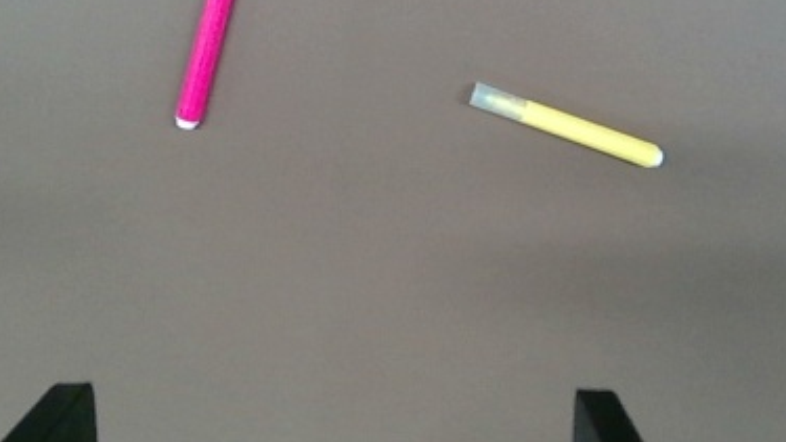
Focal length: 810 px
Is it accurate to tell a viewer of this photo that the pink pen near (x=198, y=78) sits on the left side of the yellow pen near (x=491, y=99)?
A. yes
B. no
A.

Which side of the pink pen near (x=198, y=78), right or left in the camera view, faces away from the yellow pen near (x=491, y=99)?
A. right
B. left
B.

